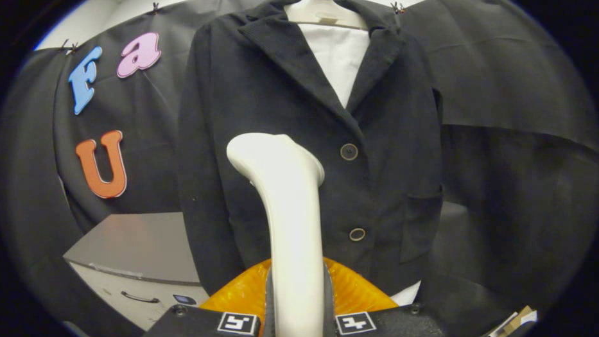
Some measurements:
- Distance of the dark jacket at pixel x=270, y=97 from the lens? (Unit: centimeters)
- The dark jacket at pixel x=270, y=97 sits about 22.9 cm away.
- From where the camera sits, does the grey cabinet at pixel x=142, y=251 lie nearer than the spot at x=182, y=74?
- yes
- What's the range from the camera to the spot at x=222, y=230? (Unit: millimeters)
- Looks like 241 mm.
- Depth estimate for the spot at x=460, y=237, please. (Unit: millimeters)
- I'd estimate 643 mm.
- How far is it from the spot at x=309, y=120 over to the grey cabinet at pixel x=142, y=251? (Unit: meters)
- Roughly 0.422 m in a straight line.
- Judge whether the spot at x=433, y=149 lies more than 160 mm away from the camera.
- yes
